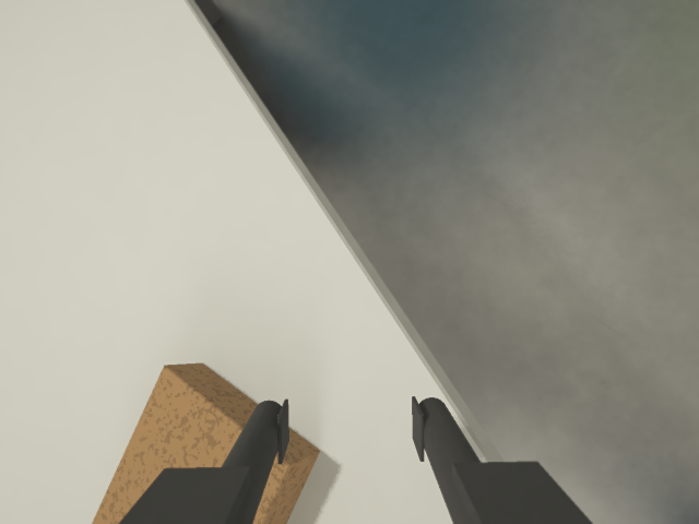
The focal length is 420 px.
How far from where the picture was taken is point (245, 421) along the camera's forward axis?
0.836 ft

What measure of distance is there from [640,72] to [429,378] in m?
1.062

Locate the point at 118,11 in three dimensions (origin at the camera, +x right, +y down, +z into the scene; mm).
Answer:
(-243, -264, 440)

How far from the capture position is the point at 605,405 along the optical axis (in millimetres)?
867

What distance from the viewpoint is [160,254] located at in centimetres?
35.1

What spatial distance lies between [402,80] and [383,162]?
0.813ft

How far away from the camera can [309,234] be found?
29.5 centimetres

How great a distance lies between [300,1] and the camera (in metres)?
1.412

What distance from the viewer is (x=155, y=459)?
10.57 inches

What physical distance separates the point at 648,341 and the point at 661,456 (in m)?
0.222

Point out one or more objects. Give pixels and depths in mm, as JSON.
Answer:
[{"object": "box", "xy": [200, 436], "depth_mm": 257}]

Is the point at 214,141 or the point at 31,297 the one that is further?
the point at 31,297

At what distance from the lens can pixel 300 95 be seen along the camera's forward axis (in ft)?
4.399

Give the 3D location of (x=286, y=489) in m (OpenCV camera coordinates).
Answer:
(-0.036, 0.131, 0.240)

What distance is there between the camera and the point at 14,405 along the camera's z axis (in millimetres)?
395

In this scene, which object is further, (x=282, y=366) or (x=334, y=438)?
(x=282, y=366)

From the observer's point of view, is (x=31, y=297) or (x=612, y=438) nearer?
(x=31, y=297)

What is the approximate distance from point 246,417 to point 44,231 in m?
0.322
